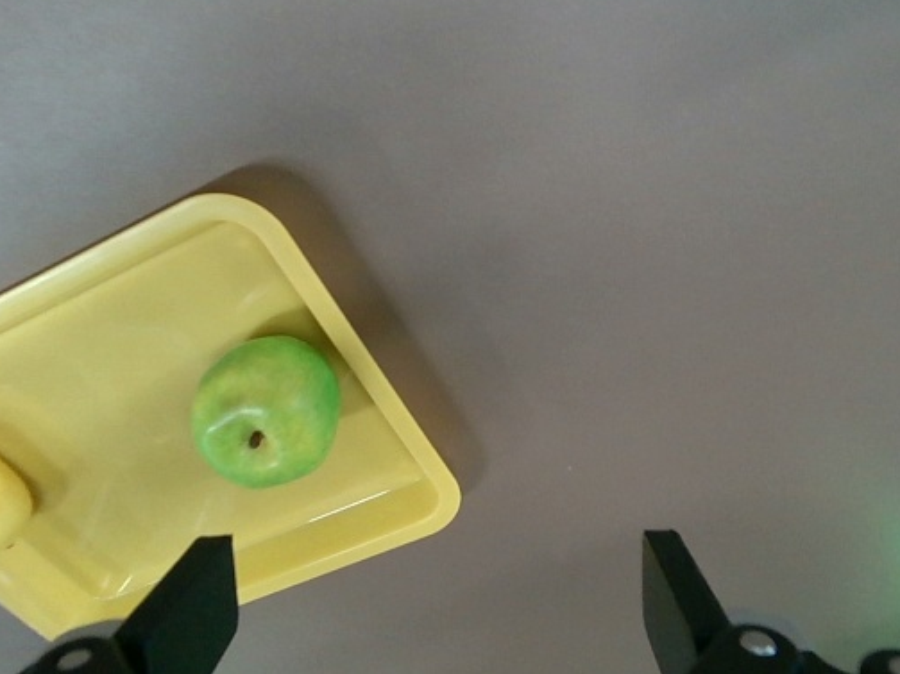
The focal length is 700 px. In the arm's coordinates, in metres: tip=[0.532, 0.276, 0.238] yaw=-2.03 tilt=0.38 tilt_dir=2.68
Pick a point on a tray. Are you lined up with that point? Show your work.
Tray: pixel (70, 372)
Where the gripper would land: (459, 190)
Gap right in the image: about -0.241 m
Gap up in the image: about -0.108 m
Image right, in the arm's axes = (cos(yaw), sin(yaw)) = (cos(-2.03), sin(-2.03)) = (-0.443, -0.896)
Image up, in the arm's axes = (-sin(yaw), cos(yaw)) = (0.896, -0.443)
Move = gap right * image right + gap up * image up = -0.241 * (-0.443, -0.896) + (-0.108) * (0.896, -0.443) = (0.010, 0.264) m
Goal = tip + move = (0.532, 0.276) + (0.010, 0.264) = (0.542, 0.540) m
Length of the move = sqrt(0.010^2 + 0.264^2) = 0.264 m
Lined up (within 0.02 m)? 0.264 >= 0.02, so no
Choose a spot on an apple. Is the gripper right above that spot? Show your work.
Apple: pixel (263, 412)
Where the gripper would land: (459, 190)
Gap right in the image: about -0.104 m
Gap up in the image: about -0.093 m
Image right, in the arm's axes = (cos(yaw), sin(yaw)) = (cos(-2.03), sin(-2.03)) = (-0.443, -0.896)
Image up, in the arm's axes = (-sin(yaw), cos(yaw)) = (0.896, -0.443)
Move = gap right * image right + gap up * image up = -0.104 * (-0.443, -0.896) + (-0.093) * (0.896, -0.443) = (-0.037, 0.134) m
Goal = tip + move = (0.532, 0.276) + (-0.037, 0.134) = (0.495, 0.410) m
Length of the move = sqrt((-0.037)^2 + 0.134^2) = 0.139 m
Lined up (within 0.02 m)? 0.139 >= 0.02, so no
